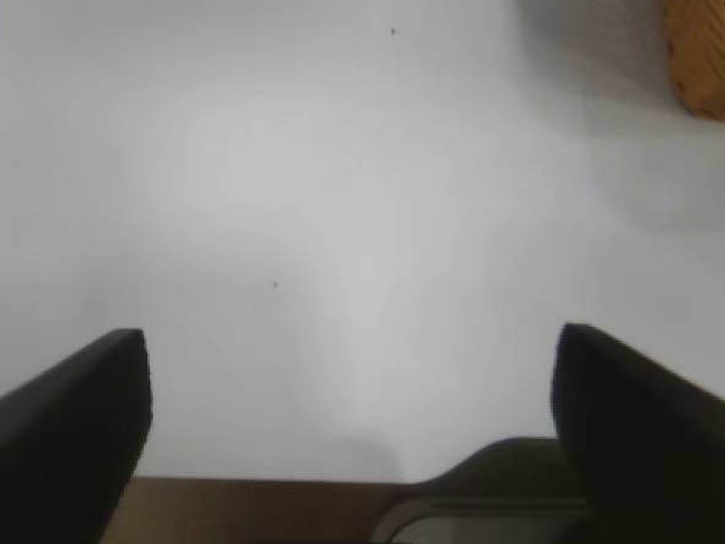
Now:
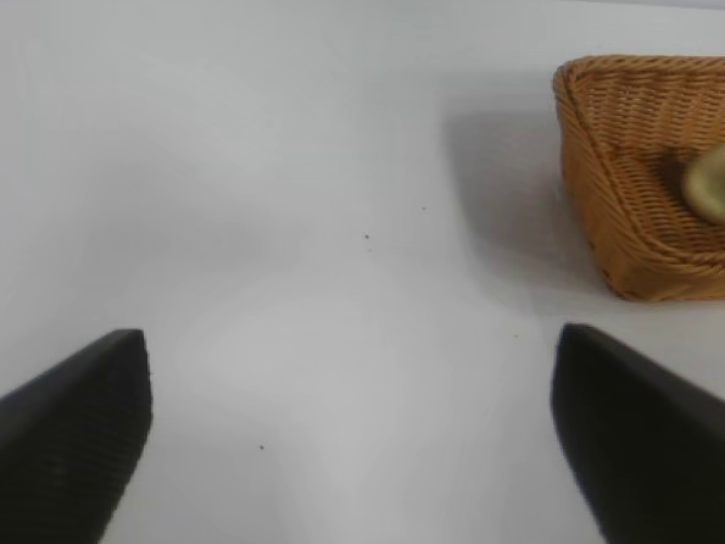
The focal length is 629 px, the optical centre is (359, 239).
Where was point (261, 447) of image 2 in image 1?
[270, 279]
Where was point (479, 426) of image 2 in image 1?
[506, 263]
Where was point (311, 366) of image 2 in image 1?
[324, 191]
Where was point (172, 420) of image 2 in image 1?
[174, 247]
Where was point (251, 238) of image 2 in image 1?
[252, 26]
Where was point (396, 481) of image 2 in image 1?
[413, 318]
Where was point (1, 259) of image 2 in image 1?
out of view
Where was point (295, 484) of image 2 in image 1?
[307, 319]
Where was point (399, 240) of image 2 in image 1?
[432, 33]
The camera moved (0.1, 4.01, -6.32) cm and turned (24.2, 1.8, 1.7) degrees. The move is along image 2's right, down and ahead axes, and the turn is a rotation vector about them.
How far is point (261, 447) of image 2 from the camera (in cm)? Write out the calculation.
Same point in image 1: (270, 279)
Lens distortion: small
Without the rotation = (270, 279) rotated by (-24.2, -1.8, -1.7) degrees = (242, 576)
Parallax in y = 576 - 447 = 129 px
Pixels from centre = 576 - 239 = 337 px
Depth = (focal length * move down - pixels from centre * move ahead) / parallax = (629 * 4.01 - 337 * (-6.32)) / 129 = (2522.29 - (-2129.84)) / 129 = 4652.13 / 129 = 36.1 cm
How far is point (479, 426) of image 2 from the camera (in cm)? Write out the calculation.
Same point in image 1: (506, 263)
Lens distortion: small
Without the rotation = (506, 263) rotated by (-24.2, -1.8, -1.7) degrees = (505, 545)
Parallax in y = 545 - 426 = 119 px
Pixels from centre = 545 - 239 = 306 px
Depth = (focal length * move down - pixels from centre * move ahead) / parallax = (629 * 4.01 - 306 * (-6.32)) / 119 = (2522.29 - (-1933.92)) / 119 = 4456.21 / 119 = 37.4 cm
